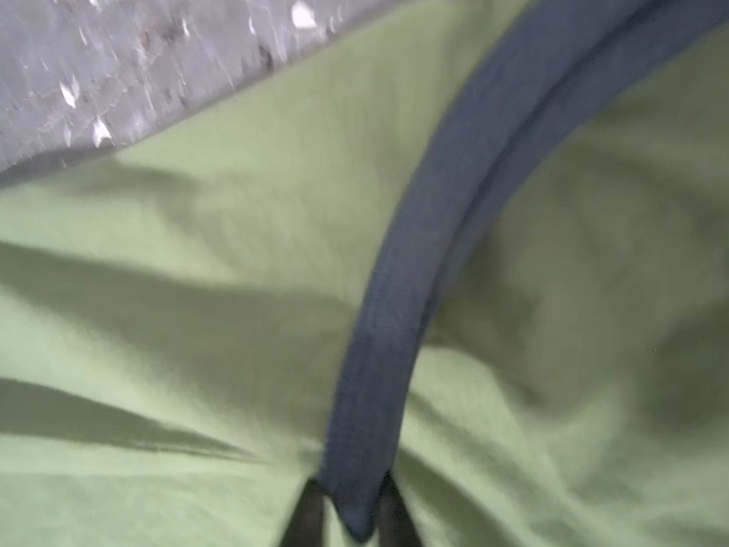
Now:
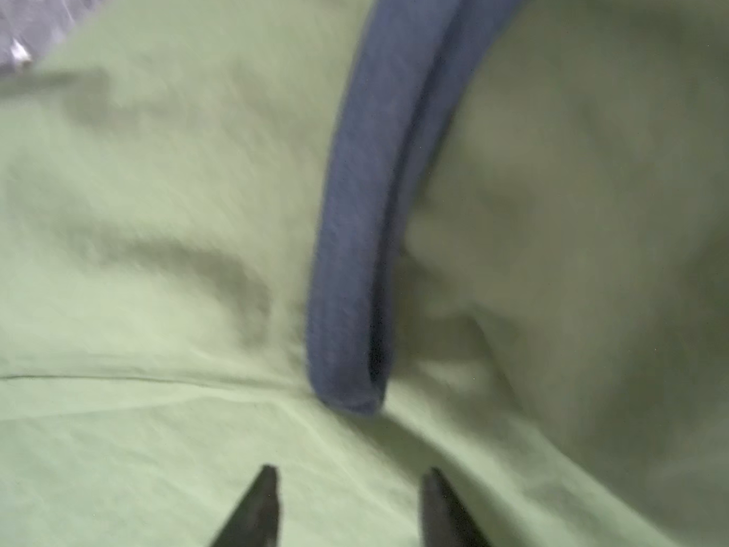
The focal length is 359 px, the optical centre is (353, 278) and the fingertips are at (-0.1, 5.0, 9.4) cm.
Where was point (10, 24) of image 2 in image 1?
[96, 107]
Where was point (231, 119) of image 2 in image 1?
[300, 234]
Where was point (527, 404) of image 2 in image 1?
[535, 451]
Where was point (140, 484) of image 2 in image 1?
[175, 510]
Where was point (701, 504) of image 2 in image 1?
[680, 540]
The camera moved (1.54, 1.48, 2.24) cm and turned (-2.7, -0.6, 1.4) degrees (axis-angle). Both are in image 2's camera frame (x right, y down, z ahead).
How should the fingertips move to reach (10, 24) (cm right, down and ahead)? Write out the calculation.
Match in image 1: (96, 107)
Lens distortion: small
Corrected for the turn = (96, 107) rotated by (2.7, 0.6, -1.4) degrees = (91, 94)
Shift in x = 91 - 10 = 81 px
Pixels from centre = 91 - 353 = -262 px
Depth = (focal length * move right - pixels from centre * move ahead) / shift = (359 * 1.54 - (-262) * 2.24) / 81 = (552.86 - (-586.88)) / 81 = 1139.74 / 81 = 14.1 cm
Right of the camera ~ -13.4 cm
Down from the camera ~ -9.4 cm
From the fingertips = (right, down, depth) - fingertips = (-13.4, -9.4, 14.1) - (-0.1, 5.0, 9.4) = (-13.3, -14.4, 4.7) cm
Would the fingertips close on that exact spot? no
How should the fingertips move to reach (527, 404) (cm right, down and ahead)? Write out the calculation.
Match in image 1: (535, 451)
Lens distortion: small, but non-square pixels can throw off triangulation
Depth ~ 10.9 cm
Right of the camera ~ 5.3 cm
Down from the camera ~ 3.6 cm
From the fingertips = (right, down, depth) - fingertips = (5.3, 3.6, 10.9) - (-0.1, 5.0, 9.4) = (5.4, -1.4, 1.5) cm
Would the fingertips close on that exact spot? no
